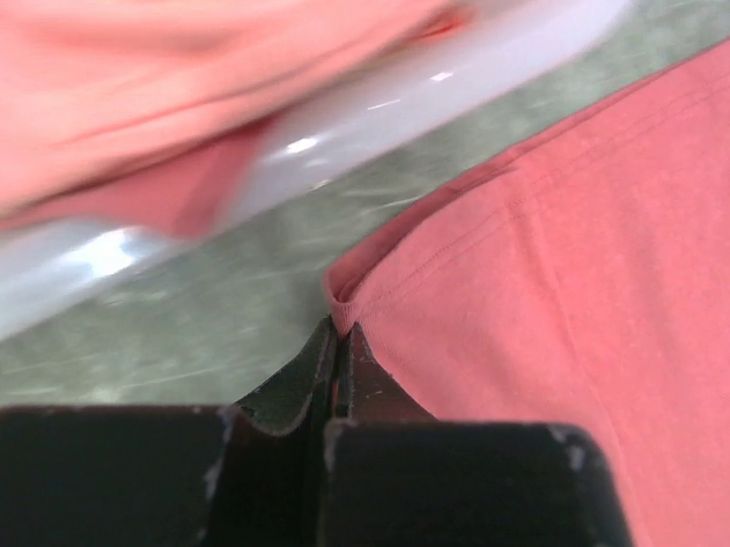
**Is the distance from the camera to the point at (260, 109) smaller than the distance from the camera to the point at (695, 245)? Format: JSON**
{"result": true}

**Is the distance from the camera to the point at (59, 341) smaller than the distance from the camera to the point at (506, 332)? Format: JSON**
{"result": true}

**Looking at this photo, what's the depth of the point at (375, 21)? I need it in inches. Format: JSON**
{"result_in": 6.9}

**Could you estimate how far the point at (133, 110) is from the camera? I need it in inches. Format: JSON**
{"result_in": 6.3}

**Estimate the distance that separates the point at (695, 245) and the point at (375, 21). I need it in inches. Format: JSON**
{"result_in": 7.7}

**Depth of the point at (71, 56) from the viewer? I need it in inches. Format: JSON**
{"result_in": 6.1}

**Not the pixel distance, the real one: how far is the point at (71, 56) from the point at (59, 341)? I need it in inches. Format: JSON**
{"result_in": 4.2}

